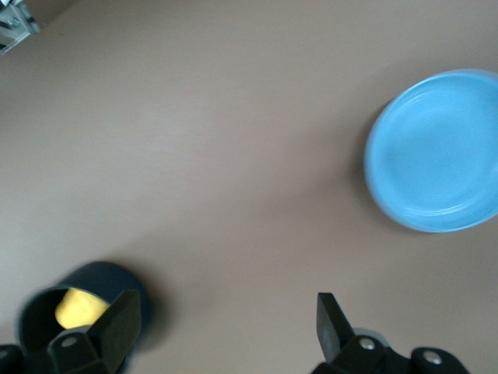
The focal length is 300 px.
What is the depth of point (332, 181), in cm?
42.0
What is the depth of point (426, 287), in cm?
44.1
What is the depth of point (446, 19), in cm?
36.6
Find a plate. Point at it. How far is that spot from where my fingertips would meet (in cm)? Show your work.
Where the fingertips would meet: at (231, 298), depth ≈ 16.4 cm
Plate: at (431, 151), depth ≈ 39.5 cm
Ahead = object depth - fingertip depth = 39.5 - 16.4 = 23.1 cm
Right of the fingertips ≈ 25.0 cm
Down from the fingertips ≈ -10.8 cm
Distance = sqrt(ahead^2 + right^2 + down^2) = sqrt(23.1^2 + 25.0^2 + (-10.8)^2) = 35.7 cm
